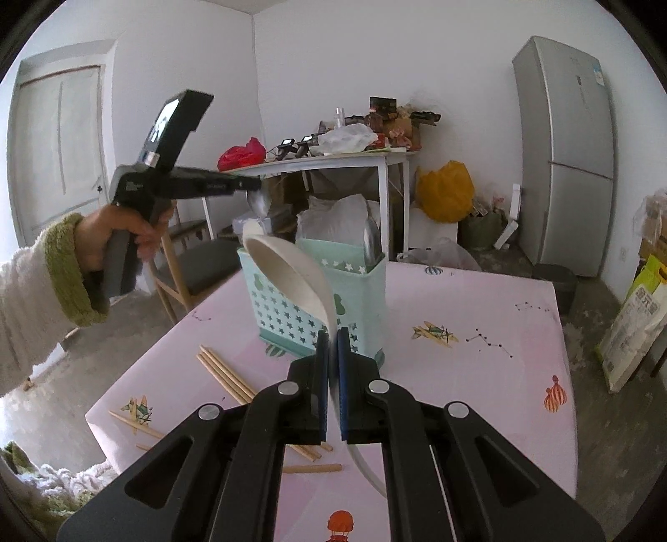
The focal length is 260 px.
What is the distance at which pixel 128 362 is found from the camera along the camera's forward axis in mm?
938

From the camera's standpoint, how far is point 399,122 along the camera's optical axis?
5.118ft

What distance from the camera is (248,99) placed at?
6.893 ft

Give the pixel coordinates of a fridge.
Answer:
(563, 154)

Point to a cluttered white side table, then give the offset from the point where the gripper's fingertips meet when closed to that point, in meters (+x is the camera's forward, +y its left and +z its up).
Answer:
(333,160), offset (0.811, -0.012, 0.490)

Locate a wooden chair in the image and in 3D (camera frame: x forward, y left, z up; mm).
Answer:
[196,266], at (826, 476, 32)

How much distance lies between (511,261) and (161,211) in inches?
77.42

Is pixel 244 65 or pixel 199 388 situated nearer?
pixel 199 388

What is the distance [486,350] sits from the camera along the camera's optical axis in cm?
29.4

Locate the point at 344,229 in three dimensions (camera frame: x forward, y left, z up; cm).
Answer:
(160.7, -8.9, 28.9)

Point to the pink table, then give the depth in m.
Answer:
(479,333), 0.326 m

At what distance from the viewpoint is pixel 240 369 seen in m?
0.315

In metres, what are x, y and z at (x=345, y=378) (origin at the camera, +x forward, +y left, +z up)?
(0.086, -0.005, -0.036)

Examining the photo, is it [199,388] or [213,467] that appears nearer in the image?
[213,467]

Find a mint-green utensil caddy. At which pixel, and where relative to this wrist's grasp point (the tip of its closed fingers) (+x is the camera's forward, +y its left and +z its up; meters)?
(362,299), offset (0.102, -0.028, 0.015)

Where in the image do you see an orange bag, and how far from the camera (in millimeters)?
(446,192), 1494 millimeters

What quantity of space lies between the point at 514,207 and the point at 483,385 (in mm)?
1893

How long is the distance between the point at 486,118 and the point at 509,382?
207.6 cm

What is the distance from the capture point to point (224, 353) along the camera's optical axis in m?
0.343

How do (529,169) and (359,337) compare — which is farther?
(529,169)

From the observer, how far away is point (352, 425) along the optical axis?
6.6 centimetres

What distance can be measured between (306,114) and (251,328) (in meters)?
2.315

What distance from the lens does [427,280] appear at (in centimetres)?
47.9
